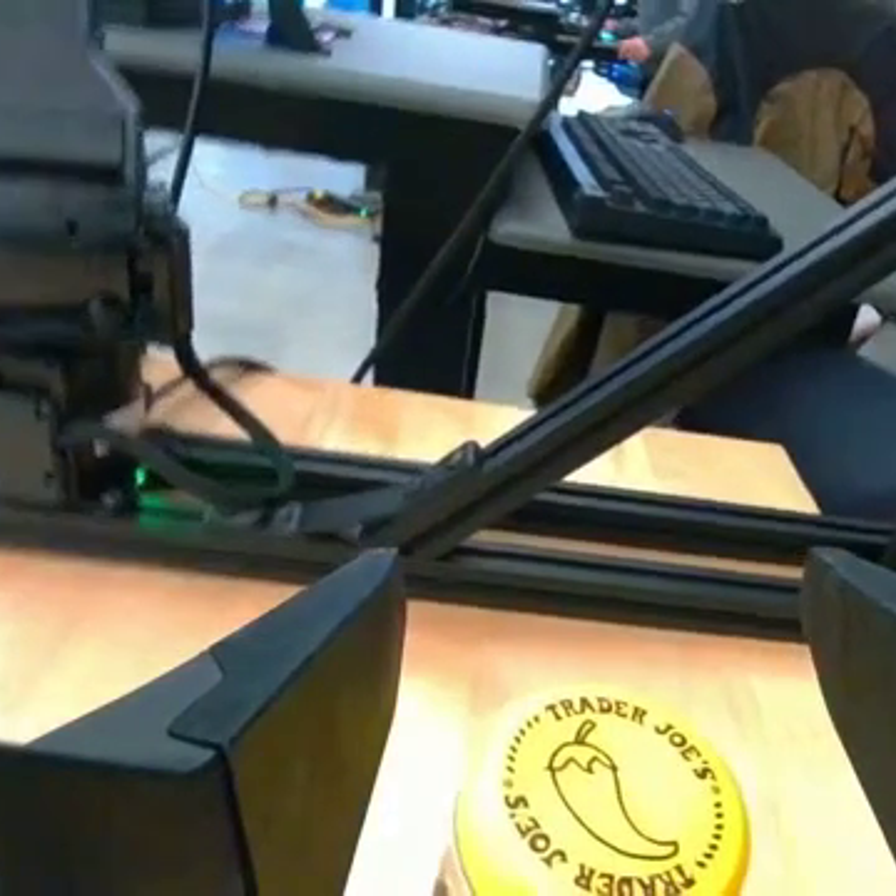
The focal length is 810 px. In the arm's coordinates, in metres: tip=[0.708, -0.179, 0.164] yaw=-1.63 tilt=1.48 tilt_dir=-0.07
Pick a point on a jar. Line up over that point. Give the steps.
Jar: pixel (606, 802)
Spot straight below the gripper: (549, 805)
Error right in the image ~ 0.009 m
Error up in the image ~ 0.002 m
Image right, in the arm's axes = (cos(yaw), sin(yaw)) = (cos(-1.63), sin(-1.63)) = (-0.059, -0.998)
Image up, in the arm's axes = (-sin(yaw), cos(yaw)) = (0.998, -0.059)
Move = error right * image right + error up * image up = 0.009 * (-0.059, -0.998) + 0.002 * (0.998, -0.059) = (0.001, -0.009) m
New position = tip + move = (0.708, -0.179) + (0.001, -0.009) = (0.709, -0.188) m
Length of the move = sqrt(0.001**2 + (-0.009)**2) = 0.009 m
Lined up to begin with (within 0.02 m)? 0.009 < 0.02, so yes
